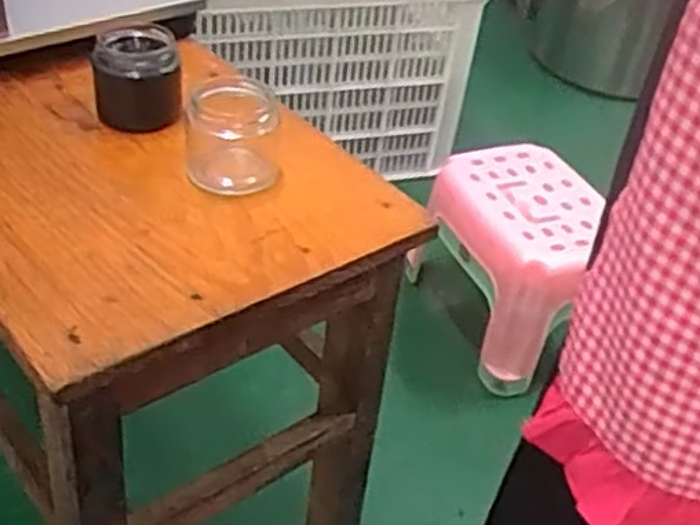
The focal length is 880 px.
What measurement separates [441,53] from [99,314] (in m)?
0.911

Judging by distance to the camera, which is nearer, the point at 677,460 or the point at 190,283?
the point at 677,460

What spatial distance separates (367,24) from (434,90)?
0.173 meters

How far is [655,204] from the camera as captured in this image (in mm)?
438

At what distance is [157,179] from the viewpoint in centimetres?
62.3

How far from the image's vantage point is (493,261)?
1.044m

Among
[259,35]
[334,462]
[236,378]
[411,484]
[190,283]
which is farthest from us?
[259,35]

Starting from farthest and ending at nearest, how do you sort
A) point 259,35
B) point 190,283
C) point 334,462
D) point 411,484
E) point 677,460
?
point 259,35 → point 411,484 → point 334,462 → point 190,283 → point 677,460

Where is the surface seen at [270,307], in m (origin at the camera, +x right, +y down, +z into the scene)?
(-0.050, 0.029, 0.554)

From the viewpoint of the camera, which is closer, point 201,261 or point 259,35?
point 201,261

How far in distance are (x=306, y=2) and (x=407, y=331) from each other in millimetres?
459

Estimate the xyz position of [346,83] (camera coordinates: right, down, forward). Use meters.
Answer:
(-0.005, -0.261, 1.283)

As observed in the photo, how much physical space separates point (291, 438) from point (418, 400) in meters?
0.407

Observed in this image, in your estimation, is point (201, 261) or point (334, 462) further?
point (334, 462)

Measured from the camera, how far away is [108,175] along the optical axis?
0.622 metres

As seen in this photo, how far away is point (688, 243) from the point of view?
0.429 meters

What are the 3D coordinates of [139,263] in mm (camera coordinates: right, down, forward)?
(-132, 1, 551)

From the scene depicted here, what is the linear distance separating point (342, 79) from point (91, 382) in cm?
86.6

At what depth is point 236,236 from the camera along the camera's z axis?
1.921 ft

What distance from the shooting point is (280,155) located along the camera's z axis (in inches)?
26.09

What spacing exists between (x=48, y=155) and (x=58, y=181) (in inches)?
1.30

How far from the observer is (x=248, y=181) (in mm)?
628

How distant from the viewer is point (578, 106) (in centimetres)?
163.4
